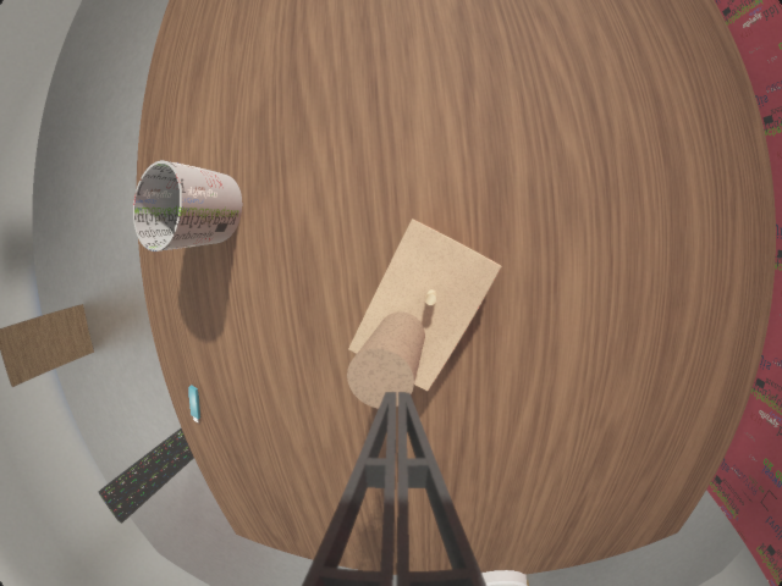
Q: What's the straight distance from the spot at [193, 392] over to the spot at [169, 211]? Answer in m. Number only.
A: 0.183
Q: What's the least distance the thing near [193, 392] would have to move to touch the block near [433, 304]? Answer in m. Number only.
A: 0.201
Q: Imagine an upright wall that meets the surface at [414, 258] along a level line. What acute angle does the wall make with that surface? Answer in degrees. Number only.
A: 90
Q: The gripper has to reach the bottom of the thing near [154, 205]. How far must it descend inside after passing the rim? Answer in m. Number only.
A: 0.059
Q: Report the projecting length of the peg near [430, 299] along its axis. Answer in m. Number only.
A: 0.012
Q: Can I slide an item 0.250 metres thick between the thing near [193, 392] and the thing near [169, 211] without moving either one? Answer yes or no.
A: no
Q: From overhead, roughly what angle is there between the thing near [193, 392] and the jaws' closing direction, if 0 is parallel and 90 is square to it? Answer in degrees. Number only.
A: 75
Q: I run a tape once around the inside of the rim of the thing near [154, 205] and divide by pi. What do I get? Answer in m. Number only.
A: 0.058
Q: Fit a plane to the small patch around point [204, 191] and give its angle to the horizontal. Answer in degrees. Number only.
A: 89
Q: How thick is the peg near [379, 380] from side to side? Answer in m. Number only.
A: 0.027
